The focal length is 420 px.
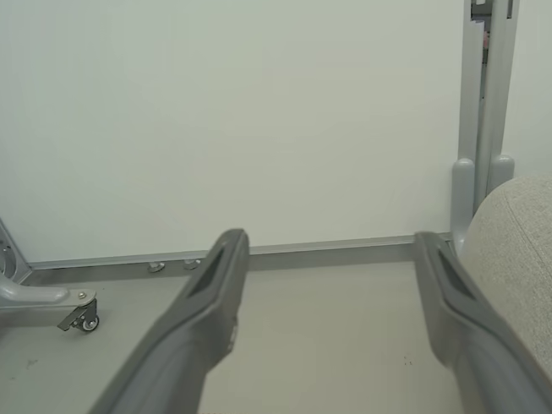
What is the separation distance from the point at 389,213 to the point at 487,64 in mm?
302

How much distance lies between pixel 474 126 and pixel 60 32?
0.69 meters

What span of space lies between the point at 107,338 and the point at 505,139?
80.2cm

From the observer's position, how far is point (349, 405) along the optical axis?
58.5cm

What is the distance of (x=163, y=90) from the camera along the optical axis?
2.334ft

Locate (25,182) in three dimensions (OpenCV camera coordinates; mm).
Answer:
(-482, -46, 842)

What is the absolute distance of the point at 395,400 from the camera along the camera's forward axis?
0.58 m

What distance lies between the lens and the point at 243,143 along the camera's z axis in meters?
0.74

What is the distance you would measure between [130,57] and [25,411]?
0.60 meters

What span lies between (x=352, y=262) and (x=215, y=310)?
2.615 feet

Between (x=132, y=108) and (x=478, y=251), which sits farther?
(x=132, y=108)

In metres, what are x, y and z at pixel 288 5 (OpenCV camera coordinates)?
(0.020, -0.301, 0.618)

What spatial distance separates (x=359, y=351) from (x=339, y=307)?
0.11 m

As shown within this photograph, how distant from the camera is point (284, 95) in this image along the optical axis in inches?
26.96

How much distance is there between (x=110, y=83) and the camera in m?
0.72

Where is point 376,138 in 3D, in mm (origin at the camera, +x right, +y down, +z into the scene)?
(173, -116, 699)

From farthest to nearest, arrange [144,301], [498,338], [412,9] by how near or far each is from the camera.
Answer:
[144,301] → [412,9] → [498,338]

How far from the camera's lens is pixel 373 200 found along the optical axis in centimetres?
75.8

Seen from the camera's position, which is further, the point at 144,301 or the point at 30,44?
the point at 144,301

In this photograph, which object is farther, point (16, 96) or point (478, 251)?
point (16, 96)

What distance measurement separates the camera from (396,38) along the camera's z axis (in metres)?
0.62

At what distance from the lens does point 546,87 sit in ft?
2.00

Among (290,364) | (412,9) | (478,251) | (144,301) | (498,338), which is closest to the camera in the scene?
(498,338)
